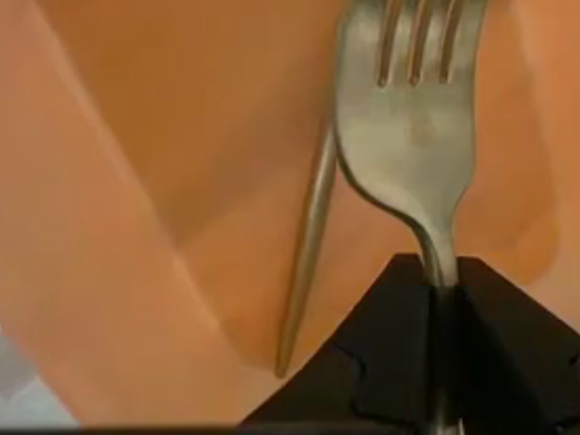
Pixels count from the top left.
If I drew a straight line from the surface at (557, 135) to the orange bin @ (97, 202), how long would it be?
Roughly 12.7 cm in a straight line.
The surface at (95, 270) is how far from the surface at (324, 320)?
Somewhere around 6.8 cm.
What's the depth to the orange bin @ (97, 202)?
The depth is 18.5 cm.
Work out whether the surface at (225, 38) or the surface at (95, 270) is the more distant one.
The surface at (95, 270) is farther.
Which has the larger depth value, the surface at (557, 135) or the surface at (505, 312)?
The farther one is the surface at (557, 135).
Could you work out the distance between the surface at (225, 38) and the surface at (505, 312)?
Best guess: 10.7 cm.
